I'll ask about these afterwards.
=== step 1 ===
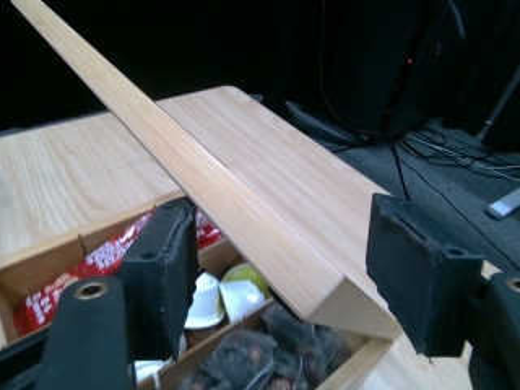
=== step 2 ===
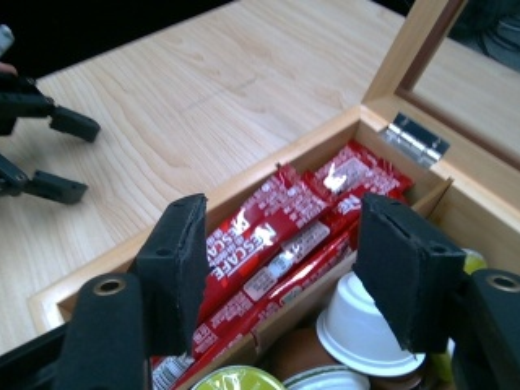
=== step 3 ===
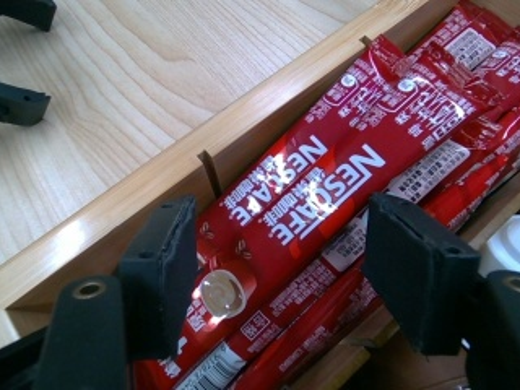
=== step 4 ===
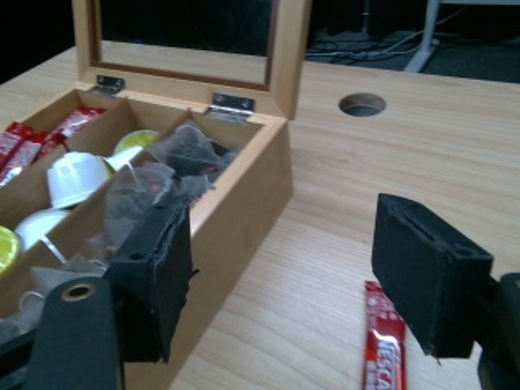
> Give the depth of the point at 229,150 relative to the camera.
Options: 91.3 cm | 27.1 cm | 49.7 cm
27.1 cm
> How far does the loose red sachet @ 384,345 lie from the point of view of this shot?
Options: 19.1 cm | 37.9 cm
19.1 cm
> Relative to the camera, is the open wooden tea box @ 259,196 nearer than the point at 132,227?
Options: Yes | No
No
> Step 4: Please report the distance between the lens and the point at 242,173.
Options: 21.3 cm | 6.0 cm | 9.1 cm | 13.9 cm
21.3 cm
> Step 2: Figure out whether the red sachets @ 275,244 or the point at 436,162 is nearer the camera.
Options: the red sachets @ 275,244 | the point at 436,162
the red sachets @ 275,244
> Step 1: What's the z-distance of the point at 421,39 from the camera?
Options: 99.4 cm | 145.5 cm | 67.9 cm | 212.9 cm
145.5 cm
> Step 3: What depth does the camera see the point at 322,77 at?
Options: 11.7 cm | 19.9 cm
11.7 cm
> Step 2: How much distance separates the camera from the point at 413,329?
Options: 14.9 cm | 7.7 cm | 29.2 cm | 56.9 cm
7.7 cm
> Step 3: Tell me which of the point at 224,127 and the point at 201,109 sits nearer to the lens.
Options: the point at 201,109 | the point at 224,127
the point at 224,127
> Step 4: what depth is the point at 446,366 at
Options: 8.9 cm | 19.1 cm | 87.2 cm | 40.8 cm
19.1 cm
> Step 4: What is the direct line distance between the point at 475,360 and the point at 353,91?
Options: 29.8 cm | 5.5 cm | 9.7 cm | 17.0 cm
29.8 cm
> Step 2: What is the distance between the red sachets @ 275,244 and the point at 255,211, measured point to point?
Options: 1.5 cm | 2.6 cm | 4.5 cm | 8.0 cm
2.6 cm
